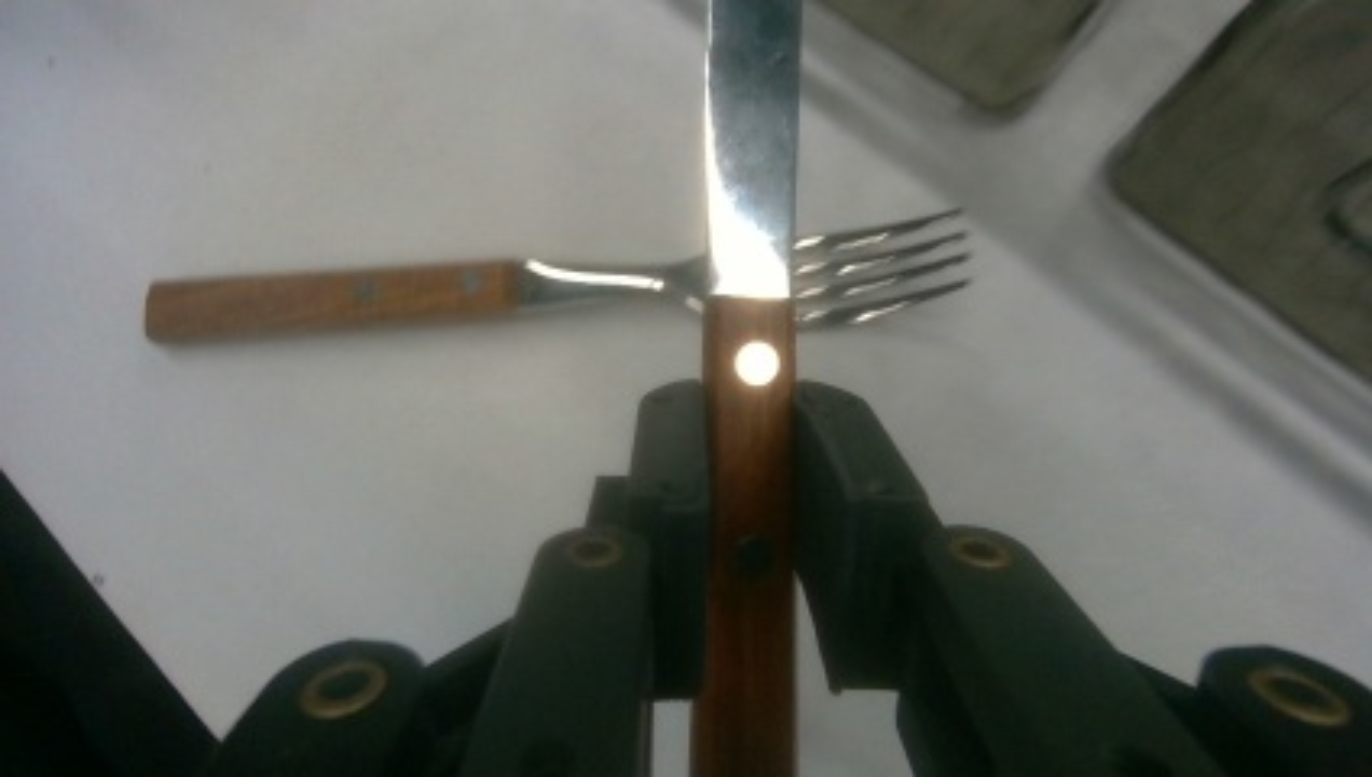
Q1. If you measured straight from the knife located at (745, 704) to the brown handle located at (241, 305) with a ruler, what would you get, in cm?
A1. ~16.1 cm

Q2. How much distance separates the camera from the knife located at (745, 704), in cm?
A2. ~8.4 cm

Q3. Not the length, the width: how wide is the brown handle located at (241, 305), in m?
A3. ~0.013 m

